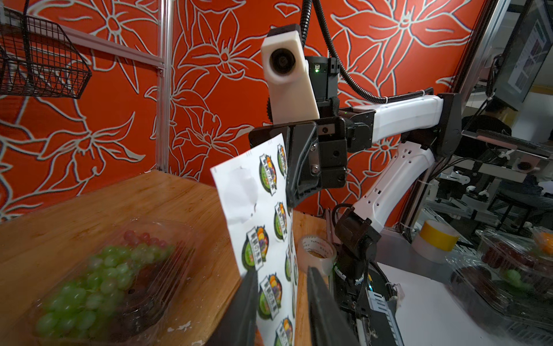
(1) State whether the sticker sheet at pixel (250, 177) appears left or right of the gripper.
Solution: left
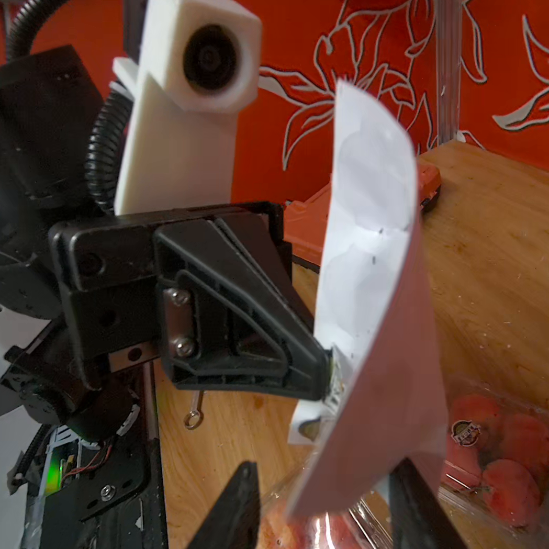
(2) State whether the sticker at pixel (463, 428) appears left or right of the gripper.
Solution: right
